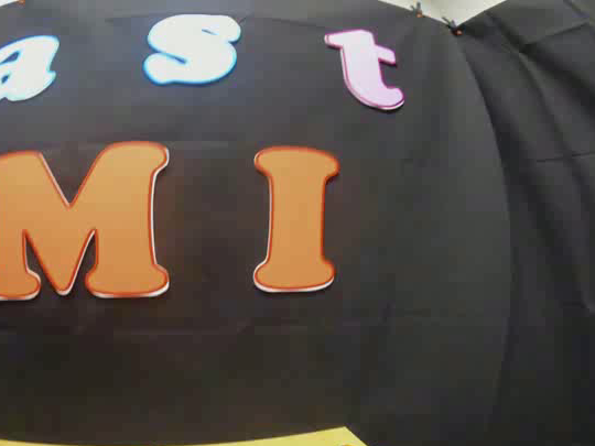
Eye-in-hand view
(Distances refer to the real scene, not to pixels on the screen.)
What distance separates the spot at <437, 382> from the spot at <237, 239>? 0.545 m
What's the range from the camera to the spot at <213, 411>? 0.540 m
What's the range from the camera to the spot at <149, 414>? 0.500 m
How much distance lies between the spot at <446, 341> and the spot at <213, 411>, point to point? 0.506 m
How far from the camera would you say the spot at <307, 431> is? 0.596 m
